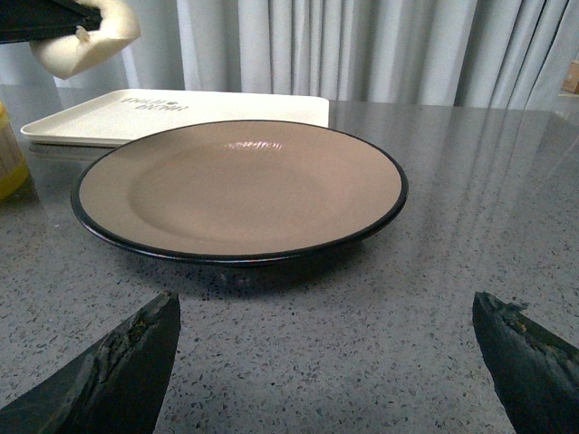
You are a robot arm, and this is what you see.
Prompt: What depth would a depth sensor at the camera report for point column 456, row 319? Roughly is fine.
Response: The camera is separated from point column 456, row 319 by 20 centimetres.

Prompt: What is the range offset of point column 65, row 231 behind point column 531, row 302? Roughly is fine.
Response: The front-to-back separation from point column 531, row 302 back to point column 65, row 231 is 6 centimetres.

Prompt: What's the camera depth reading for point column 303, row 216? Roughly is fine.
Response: Seen from the camera, point column 303, row 216 lies at a depth of 26 centimetres.

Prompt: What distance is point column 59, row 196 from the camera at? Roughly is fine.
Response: The scene depth at point column 59, row 196 is 32 centimetres.

